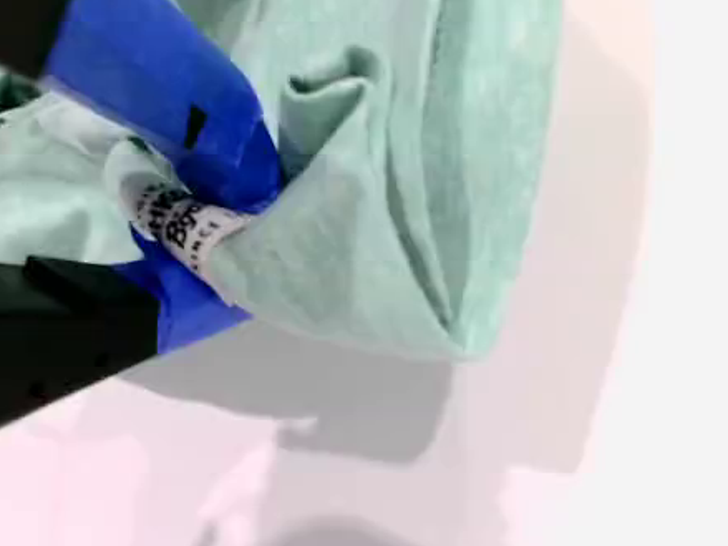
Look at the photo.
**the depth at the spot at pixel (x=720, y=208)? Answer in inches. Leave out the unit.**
5.5

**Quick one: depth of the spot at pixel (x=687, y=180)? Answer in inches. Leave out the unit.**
5.6

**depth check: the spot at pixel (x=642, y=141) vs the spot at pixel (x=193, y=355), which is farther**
spot at pixel (x=193, y=355)

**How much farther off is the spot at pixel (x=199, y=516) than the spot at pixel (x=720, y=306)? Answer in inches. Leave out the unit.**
1.5

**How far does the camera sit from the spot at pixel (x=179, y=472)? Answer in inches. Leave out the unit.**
7.1

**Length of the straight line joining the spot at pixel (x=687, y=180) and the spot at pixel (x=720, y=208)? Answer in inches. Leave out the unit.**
0.3

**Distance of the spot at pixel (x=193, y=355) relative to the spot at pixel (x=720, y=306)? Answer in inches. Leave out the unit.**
5.2

